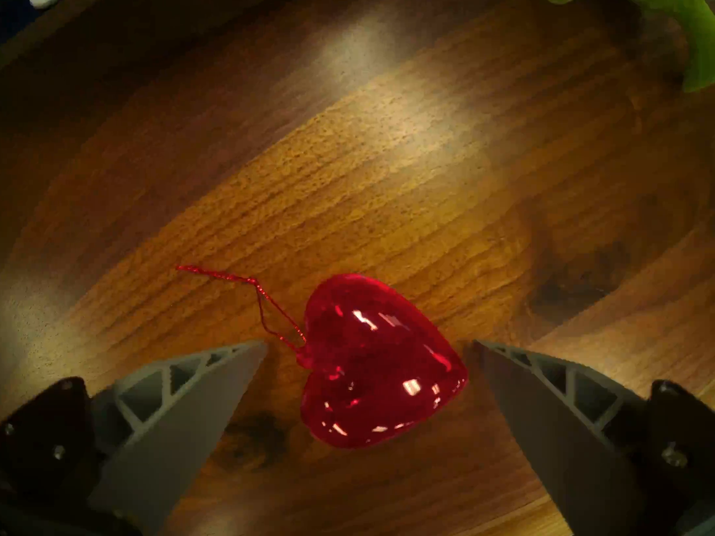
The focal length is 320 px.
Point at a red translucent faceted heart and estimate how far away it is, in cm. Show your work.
Location: (384, 367)
Opposite edges: (309, 299), (411, 426)
Size in the image = sqrt((411 - 309)^2 + (426 - 299)^2) = 163 px
Real size ≈ 5.7 cm
Depth = focal length * real size / size in the image = 320 * 5.7 / 163 = 11.2 cm
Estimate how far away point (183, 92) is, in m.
0.12
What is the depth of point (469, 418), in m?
0.14
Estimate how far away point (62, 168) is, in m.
0.13
